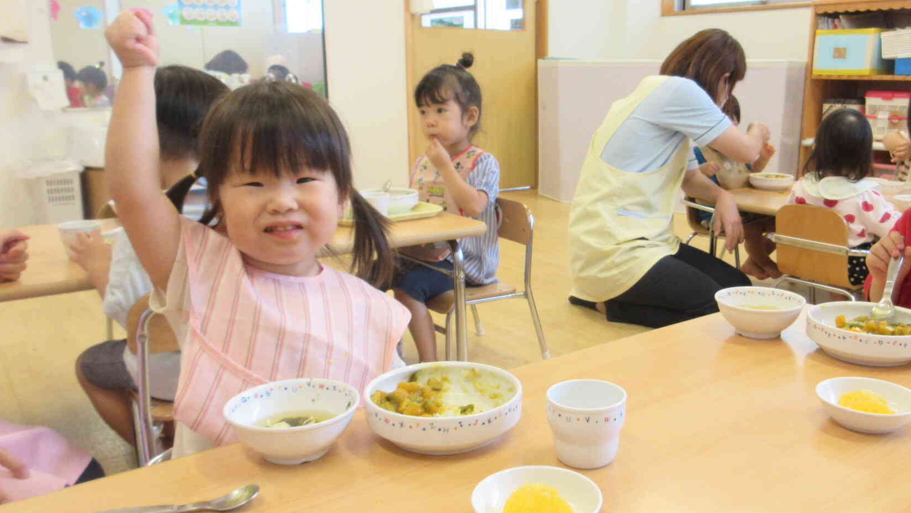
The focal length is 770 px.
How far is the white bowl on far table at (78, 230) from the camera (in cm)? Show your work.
Edge pixels: (63, 244), (100, 222)
Actual size: about 9.6 cm
Size in the image = sqrt((100 - 63)^2 + (244 - 222)^2) = 43 px
Distance = focal length * actual size / size in the image = 770 * 9.6 / 43 = 171.9 cm
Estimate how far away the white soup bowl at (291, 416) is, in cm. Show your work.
Edge pixels: (223, 413), (359, 404)
Actual size: about 15.1 cm
Size in the image = sqrt((359 - 223)^2 + (413 - 404)^2) = 136 px
Distance = focal length * actual size / size in the image = 770 * 15.1 / 136 = 85.5 cm
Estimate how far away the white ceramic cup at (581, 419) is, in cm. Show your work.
Edge pixels: (586, 379), (586, 470)
Actual size: about 9.2 cm
Size in the image = 470 - 379 = 91 px
Distance = focal length * actual size / size in the image = 770 * 9.2 / 91 = 77.8 cm
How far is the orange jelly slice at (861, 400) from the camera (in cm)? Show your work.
Edge pixels: (836, 402), (892, 410)
Actual size: about 6.7 cm
Size in the image = sqrt((892 - 836)^2 + (410 - 402)^2) = 57 px
Distance = focal length * actual size / size in the image = 770 * 6.7 / 57 = 90.5 cm
